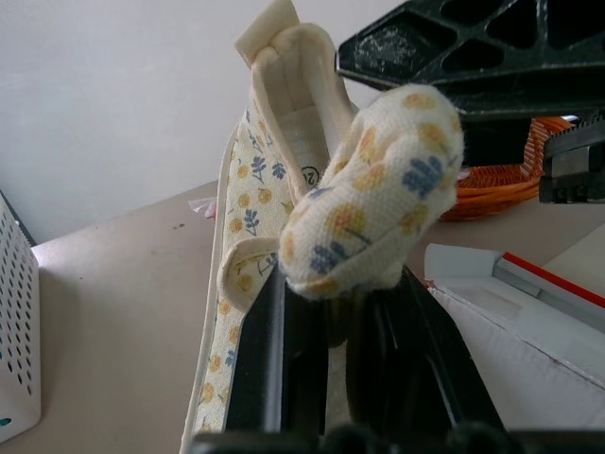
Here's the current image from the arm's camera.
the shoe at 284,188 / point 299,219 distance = 6.2 centimeters.
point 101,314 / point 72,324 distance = 2.8 centimeters.
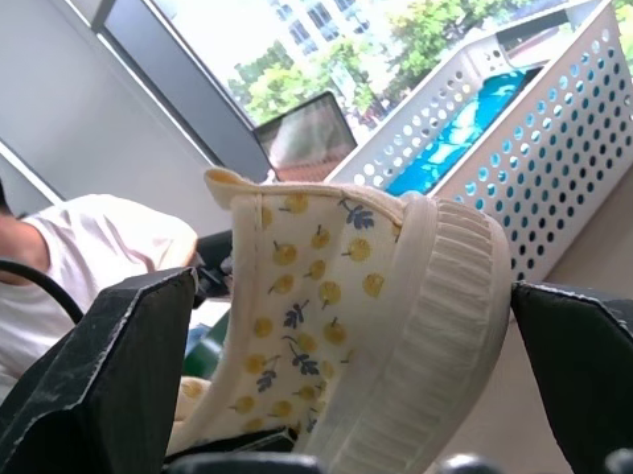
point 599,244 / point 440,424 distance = 35.4 centimeters.
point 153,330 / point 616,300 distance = 6.9 centimeters.
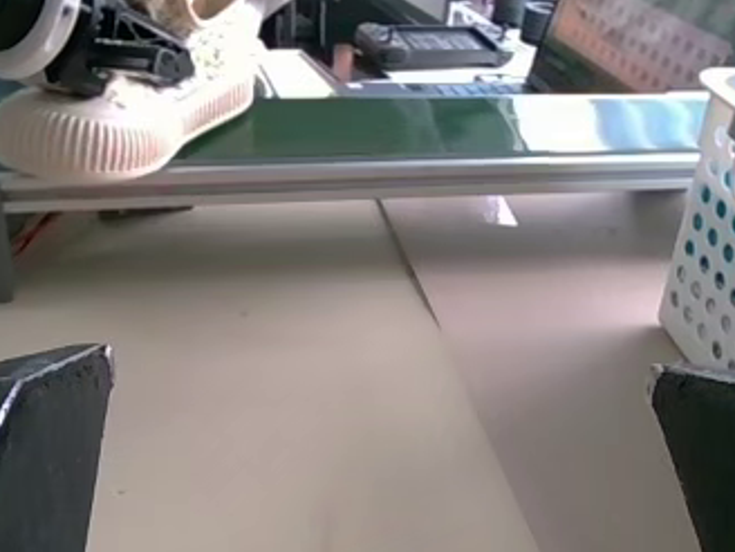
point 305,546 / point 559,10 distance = 93.7 centimeters.
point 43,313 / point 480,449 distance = 22.0 centimeters.
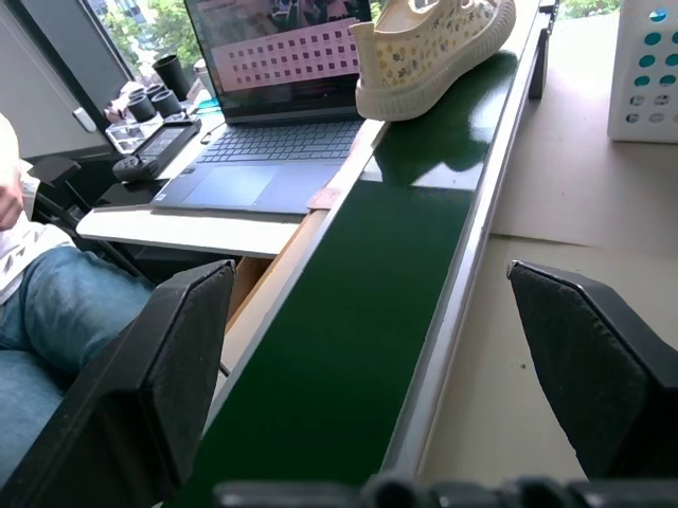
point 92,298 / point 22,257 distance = 19.1 centimeters.
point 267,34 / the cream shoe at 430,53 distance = 50.0 centimeters.
